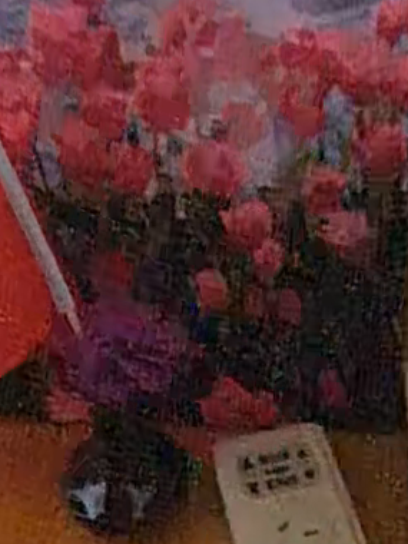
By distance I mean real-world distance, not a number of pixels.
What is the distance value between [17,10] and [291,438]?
316 millimetres

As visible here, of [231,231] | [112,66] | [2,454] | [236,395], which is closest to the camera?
[112,66]

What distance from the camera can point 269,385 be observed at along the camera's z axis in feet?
2.008

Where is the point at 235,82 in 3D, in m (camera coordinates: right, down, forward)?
(0.017, -0.103, 0.502)

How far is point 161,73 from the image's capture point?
51.3 centimetres

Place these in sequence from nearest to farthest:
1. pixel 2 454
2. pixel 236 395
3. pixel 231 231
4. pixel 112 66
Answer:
1. pixel 112 66
2. pixel 231 231
3. pixel 236 395
4. pixel 2 454

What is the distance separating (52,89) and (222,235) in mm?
134

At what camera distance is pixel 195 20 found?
1.528 ft

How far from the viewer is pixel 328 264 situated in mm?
547

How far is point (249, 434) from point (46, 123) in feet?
0.815

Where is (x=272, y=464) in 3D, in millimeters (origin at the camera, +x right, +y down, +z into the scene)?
(46, 127, 582)

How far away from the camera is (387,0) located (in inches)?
19.38

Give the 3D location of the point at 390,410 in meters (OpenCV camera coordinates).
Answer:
(0.120, 0.089, 0.570)

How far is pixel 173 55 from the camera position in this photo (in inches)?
19.69

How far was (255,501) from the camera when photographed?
56.2 cm

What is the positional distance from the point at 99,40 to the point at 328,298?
0.669 ft

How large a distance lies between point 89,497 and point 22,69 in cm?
26.9

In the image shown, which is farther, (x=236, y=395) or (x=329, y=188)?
(x=236, y=395)

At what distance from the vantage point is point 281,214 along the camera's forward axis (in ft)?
1.790

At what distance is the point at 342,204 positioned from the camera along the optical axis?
0.541 meters

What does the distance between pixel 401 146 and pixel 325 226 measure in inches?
2.65

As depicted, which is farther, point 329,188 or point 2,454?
point 2,454

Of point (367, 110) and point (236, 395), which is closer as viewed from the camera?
point (367, 110)
